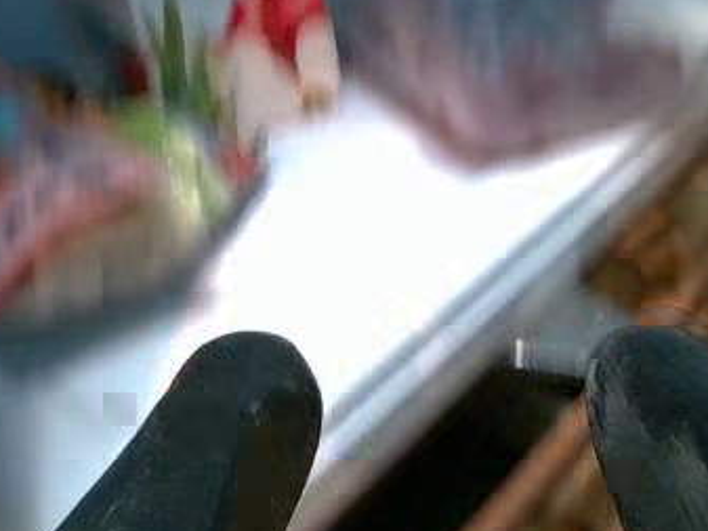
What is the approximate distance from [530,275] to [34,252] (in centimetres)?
13.7

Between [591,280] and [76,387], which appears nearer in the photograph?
[76,387]

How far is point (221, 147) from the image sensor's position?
0.253 m

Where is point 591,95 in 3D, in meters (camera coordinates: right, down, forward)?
(0.078, -0.056, 0.281)

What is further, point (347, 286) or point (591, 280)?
point (591, 280)

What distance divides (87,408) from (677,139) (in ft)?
0.727

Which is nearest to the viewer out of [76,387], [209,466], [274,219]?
[209,466]

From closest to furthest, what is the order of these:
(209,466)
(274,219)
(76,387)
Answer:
(209,466) < (76,387) < (274,219)

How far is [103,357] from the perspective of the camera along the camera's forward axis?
0.691 ft

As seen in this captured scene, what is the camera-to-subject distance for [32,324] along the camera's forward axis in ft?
0.715

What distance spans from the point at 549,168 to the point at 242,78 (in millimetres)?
103

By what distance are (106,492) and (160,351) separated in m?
0.146

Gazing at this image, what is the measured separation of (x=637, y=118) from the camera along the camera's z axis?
29.5 cm

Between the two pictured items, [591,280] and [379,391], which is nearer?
[379,391]

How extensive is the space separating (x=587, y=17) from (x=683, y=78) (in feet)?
0.225

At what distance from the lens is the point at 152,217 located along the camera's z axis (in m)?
0.216

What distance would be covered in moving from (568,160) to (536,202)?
0.026 metres

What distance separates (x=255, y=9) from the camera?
10.96 inches

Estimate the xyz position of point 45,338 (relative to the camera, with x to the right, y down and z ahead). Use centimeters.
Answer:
(-7.7, 1.9, 21.5)

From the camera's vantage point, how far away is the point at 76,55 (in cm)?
28.1

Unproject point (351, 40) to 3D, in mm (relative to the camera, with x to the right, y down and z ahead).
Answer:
(0, -76, 292)

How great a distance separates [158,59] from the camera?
0.266 metres

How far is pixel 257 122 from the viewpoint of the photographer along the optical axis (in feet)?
0.937
